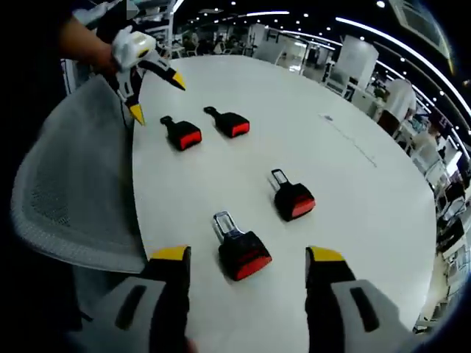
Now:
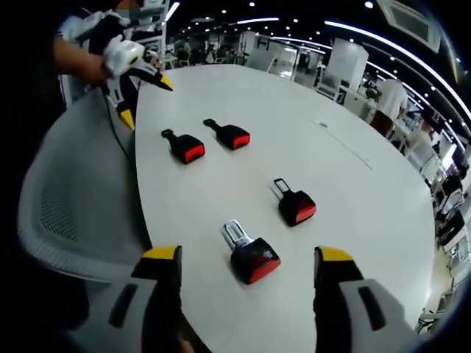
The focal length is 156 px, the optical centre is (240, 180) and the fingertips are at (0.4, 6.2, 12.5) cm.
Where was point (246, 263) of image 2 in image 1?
[235, 258]
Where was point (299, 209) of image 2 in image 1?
[296, 203]
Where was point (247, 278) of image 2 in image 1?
[235, 274]
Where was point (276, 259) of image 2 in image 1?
[267, 255]
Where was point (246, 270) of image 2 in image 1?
[234, 265]
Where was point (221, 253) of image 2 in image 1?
[209, 245]
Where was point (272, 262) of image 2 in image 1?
[263, 258]
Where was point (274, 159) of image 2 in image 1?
[274, 149]
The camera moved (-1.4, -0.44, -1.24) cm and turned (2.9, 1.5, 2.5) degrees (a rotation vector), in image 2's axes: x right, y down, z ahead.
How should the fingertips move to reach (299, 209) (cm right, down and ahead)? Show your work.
Same point in image 1: (296, 203)
Lens distortion: small
Without the rotation = (296, 203) rotated by (-2.9, -1.5, -2.5) degrees = (293, 208)
Shift in x = 293 − 299 = -6 px, too small to triangulate
Depth ≈ 21.7 cm
Right of the camera ≈ 8.8 cm
Down from the camera ≈ 4.4 cm
From the fingertips = (right, down, depth) − fingertips = (8.8, 4.4, 21.7) − (0.4, 6.2, 12.5) = (8.4, -1.8, 9.2) cm
Between the fingers? no
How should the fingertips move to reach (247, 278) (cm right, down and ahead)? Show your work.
Same point in image 1: (235, 274)
Lens distortion: too large to triangulate
Depth ≈ 15.8 cm
Right of the camera ≈ 0.9 cm
Down from the camera ≈ 11.5 cm
From the fingertips = (right, down, depth) − fingertips = (0.9, 11.5, 15.8) − (0.4, 6.2, 12.5) = (0.5, 5.3, 3.3) cm
Between the fingers? no
